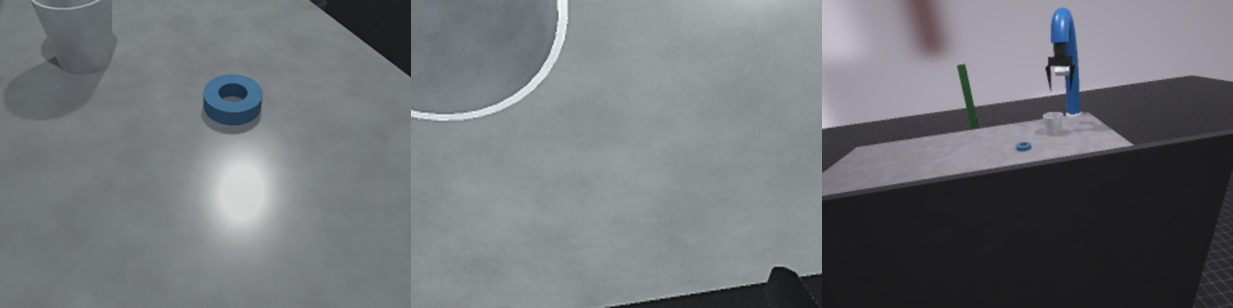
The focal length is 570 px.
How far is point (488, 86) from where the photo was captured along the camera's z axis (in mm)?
211

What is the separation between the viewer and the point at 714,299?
0.794 metres

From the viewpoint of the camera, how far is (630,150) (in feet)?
1.160

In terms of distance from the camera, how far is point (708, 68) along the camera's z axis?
316 millimetres

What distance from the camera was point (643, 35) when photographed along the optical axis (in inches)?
11.73

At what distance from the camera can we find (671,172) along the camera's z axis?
36.9cm

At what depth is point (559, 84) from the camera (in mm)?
316

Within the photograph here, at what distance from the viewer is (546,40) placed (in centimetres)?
19.6
